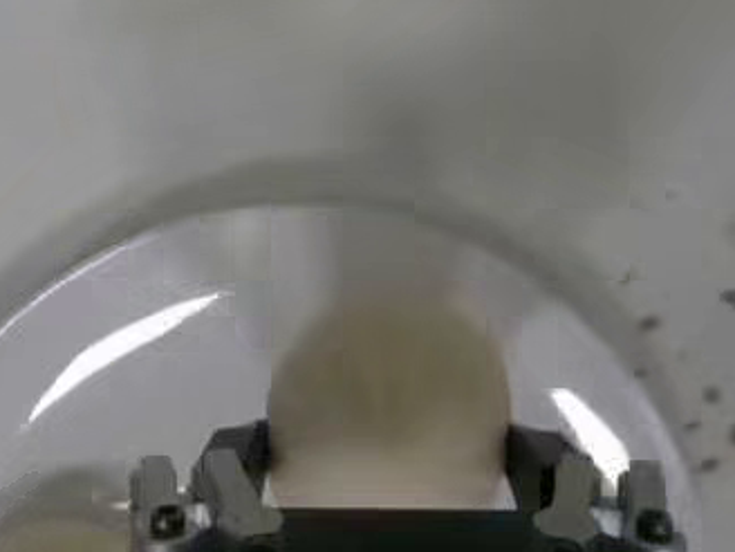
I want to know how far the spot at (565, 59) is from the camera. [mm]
Around 331 mm.
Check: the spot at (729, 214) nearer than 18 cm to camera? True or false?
False.
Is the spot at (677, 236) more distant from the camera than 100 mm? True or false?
True.
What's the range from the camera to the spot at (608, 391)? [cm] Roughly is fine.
Around 32 cm.
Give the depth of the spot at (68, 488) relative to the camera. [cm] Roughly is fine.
Around 30 cm.
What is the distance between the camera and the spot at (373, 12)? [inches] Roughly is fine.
Around 13 in.
